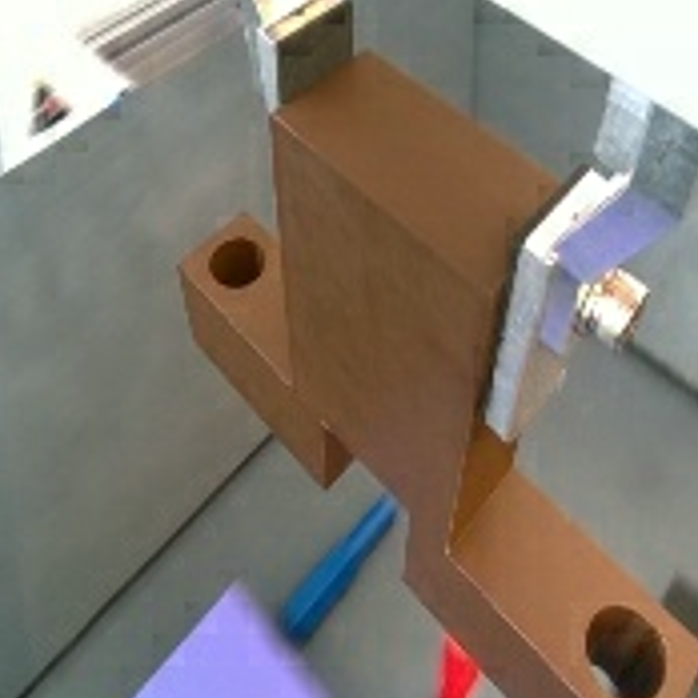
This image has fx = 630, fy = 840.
Query: Estimate the distance between the camera and the spot at (463, 555). Measure in m. Digits only.
Result: 0.170
Query: how far away is the spot at (282, 346) from the camera in this shot
Measure in m. Digits only.
Result: 0.210
Query: Depth of the spot at (427, 559) from the viewer? Measure in m. Digits only.
Result: 0.179
Query: Which has the larger depth value, the spot at (507, 162) or the spot at (66, 631)?
Result: spot at (66, 631)
Query: how far between the spot at (134, 146) and the spot at (78, 363)
Measure in m. Digits only.
Result: 0.116
Query: Checking: how far is the spot at (134, 146) from my camera right now? Measure in m. Digits only.
Result: 0.435
